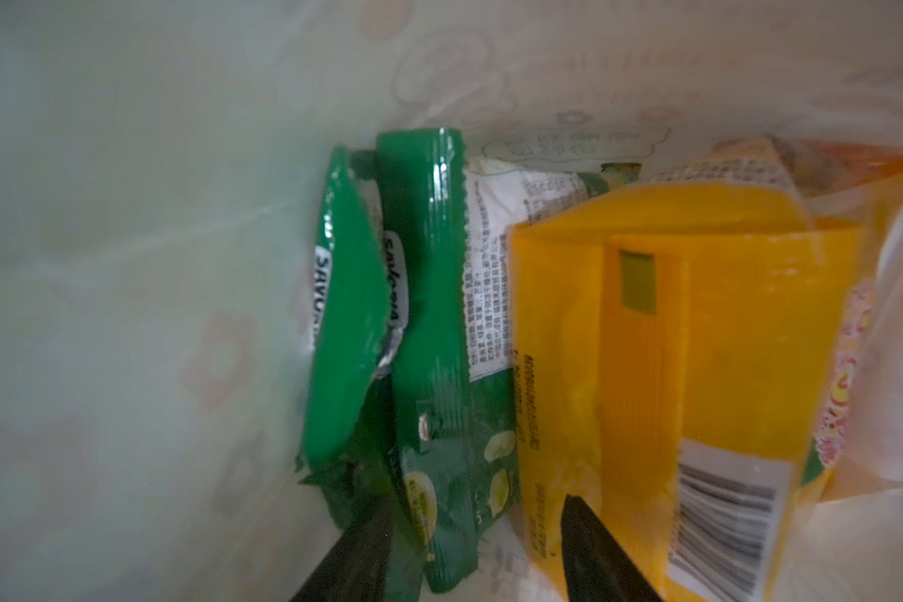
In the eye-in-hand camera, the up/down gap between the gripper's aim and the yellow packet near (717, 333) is 5.1cm up.
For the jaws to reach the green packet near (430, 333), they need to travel 1.1cm to the left, 4.1cm up and 2.1cm forward.
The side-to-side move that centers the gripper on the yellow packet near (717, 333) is 5.3cm to the right.
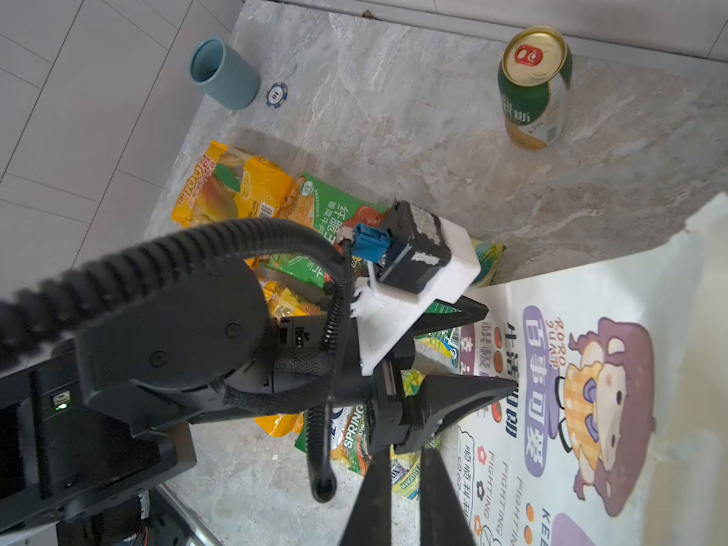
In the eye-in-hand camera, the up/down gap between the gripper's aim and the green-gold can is 6.8cm up.
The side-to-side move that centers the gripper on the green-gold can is 11.9cm to the right.
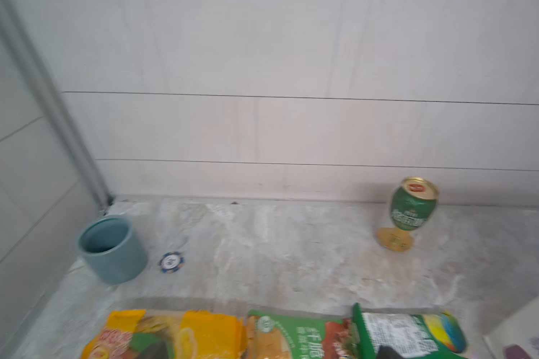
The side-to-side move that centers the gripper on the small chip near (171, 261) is 16.4cm to the left.
